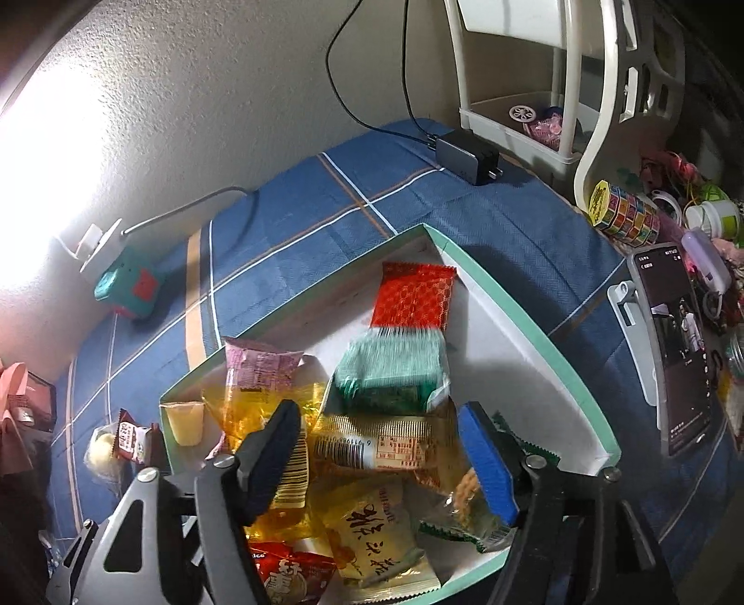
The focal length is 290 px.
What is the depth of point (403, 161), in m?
0.32
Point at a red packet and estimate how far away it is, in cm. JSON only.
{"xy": [414, 298], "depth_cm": 21.9}
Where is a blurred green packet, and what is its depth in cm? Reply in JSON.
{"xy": [391, 373], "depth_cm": 15.5}
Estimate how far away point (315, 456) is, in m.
0.15
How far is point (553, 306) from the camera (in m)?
0.20
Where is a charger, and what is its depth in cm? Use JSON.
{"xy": [465, 154], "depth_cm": 25.2}
